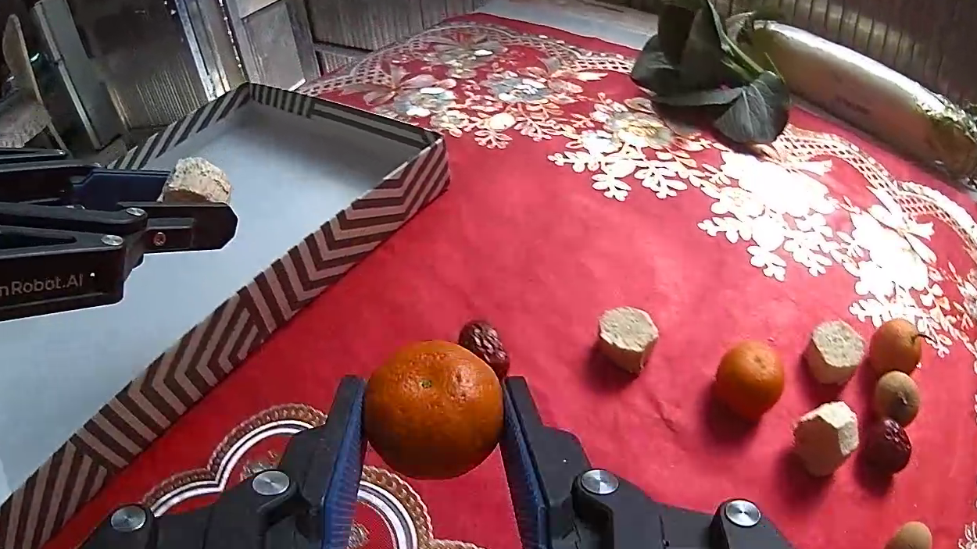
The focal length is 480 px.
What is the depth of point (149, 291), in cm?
26.0
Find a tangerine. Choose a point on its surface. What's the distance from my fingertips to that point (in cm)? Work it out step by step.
Where the fingertips would meet: pixel (427, 402), depth ~ 12.9 cm
Tangerine: pixel (434, 400), depth ~ 10.2 cm
Ahead = object depth - fingertip depth = 10.2 - 12.9 = -2.7 cm
Right of the fingertips ~ 0.1 cm
Down from the fingertips ~ -0.8 cm
Straight-line distance = sqrt(ahead**2 + right**2 + down**2) = sqrt((-2.7)**2 + 0.1**2 + (-0.8)**2) = 2.8 cm
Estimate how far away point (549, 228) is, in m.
0.258
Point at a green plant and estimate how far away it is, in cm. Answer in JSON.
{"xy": [695, 62], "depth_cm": 30.0}
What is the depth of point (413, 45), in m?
0.475
